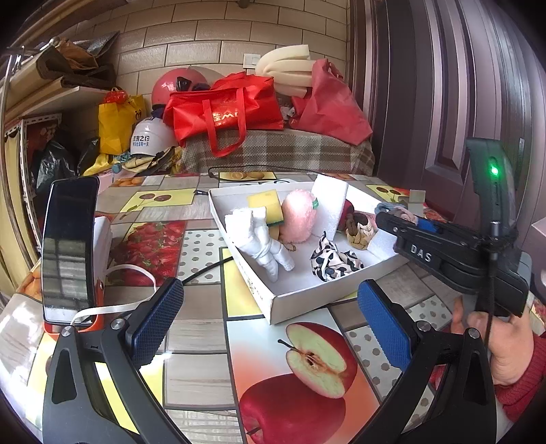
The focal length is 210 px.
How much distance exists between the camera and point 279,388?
0.394 feet

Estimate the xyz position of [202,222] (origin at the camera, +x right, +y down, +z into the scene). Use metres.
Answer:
(-0.111, -0.002, 0.332)

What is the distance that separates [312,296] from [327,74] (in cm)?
73.9

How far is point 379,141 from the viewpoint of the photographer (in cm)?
74.1

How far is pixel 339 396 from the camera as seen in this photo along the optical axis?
0.112m

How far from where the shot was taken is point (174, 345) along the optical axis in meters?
0.141

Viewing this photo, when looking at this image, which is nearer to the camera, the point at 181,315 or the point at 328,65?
the point at 181,315

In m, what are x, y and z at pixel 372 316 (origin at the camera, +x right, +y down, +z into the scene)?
(0.049, 0.045, 0.085)

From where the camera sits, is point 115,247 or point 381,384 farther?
point 115,247

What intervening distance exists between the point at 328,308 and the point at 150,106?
3.390 feet

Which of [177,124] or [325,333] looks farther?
[177,124]

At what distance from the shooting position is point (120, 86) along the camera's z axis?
670 millimetres

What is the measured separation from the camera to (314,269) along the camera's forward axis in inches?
8.91

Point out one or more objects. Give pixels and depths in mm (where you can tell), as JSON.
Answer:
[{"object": "black-and-white scrunchie", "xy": [333, 261], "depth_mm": 201}, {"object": "stand", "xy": [99, 312], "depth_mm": 108}, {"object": "yellow sponge", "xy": [268, 207]}, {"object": "white shallow box", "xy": [300, 301], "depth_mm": 169}, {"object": "pink fluffy ball", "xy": [300, 219], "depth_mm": 262}, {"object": "white astronaut plush", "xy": [259, 239], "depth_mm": 201}]

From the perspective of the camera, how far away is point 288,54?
1.923ft

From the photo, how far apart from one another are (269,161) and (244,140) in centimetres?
13.2

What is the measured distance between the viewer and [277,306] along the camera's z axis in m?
0.159
